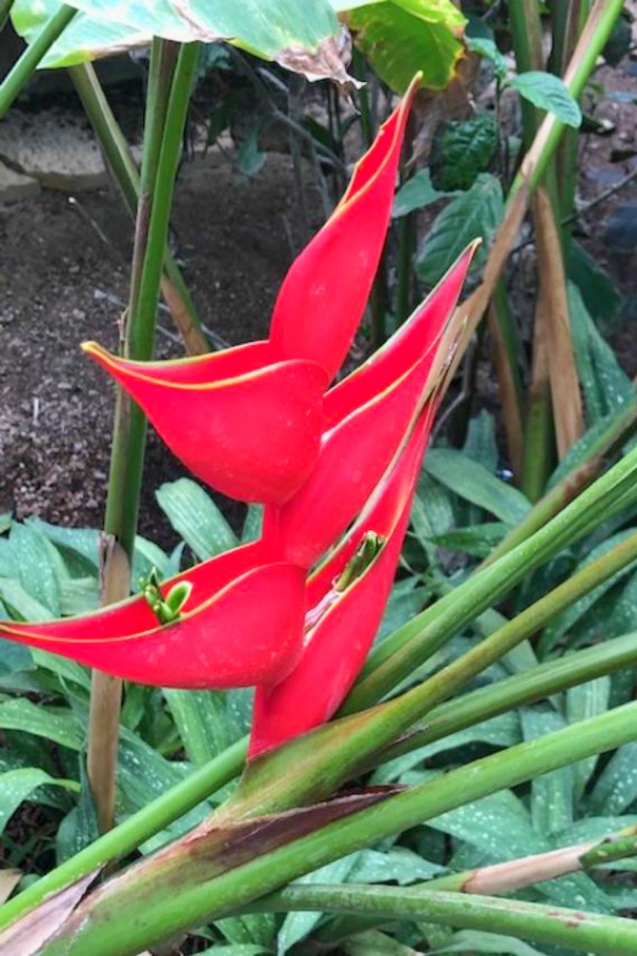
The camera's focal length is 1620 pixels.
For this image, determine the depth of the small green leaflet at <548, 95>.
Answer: roughly 126.9cm
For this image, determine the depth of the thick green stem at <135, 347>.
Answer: roughly 94.0cm
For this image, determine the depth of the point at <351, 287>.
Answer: roughly 77.7cm
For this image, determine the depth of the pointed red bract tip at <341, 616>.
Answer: roughly 82.2cm
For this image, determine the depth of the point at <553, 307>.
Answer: roughly 157.2cm
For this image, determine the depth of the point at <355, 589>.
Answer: roughly 81.8cm
